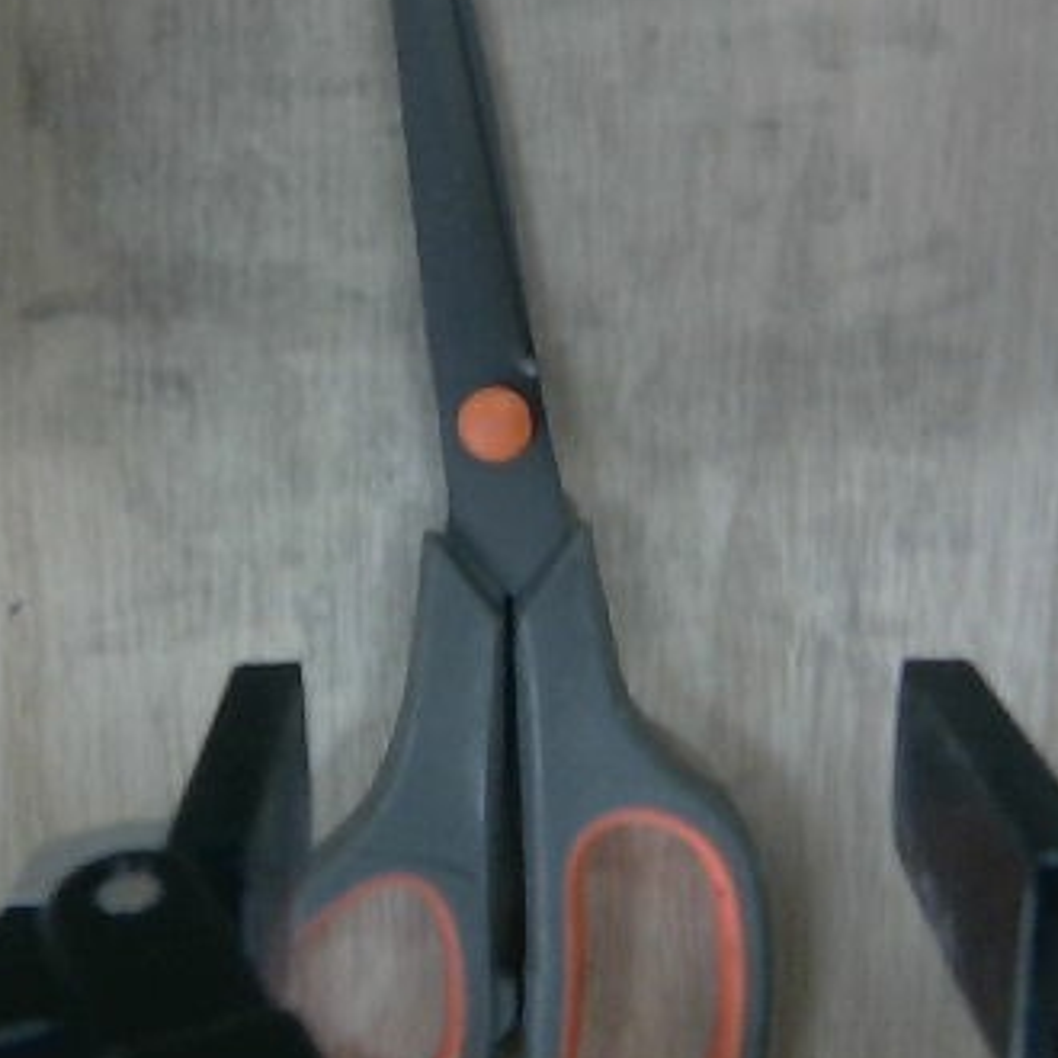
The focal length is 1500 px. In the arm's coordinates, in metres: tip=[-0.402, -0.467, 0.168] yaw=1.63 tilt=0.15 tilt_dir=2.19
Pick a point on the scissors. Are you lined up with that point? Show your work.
Scissors: at (520, 761)
Going straight down, the gripper lands at: (557, 613)
Error right in the picture ≈ -0.005 m
Error up in the picture ≈ -0.021 m
Picture right, in the arm's axes = (cos(yaw), sin(yaw)) = (cos(1.63), sin(1.63)) = (-0.059, 0.998)
Picture up, in the arm's axes = (-sin(yaw), cos(yaw)) = (-0.998, -0.059)
Move = error right * picture right + error up * picture up = -0.005 * (-0.059, 0.998) + (-0.021) * (-0.998, -0.059) = (0.021, -0.004) m
New position = tip + move = (-0.402, -0.467) + (0.021, -0.004) = (-0.381, -0.471) m
Length of the move = sqrt(0.021^2 + (-0.004)^2) = 0.021 m
Lined up (within 0.02 m)? 0.021 >= 0.02, so no
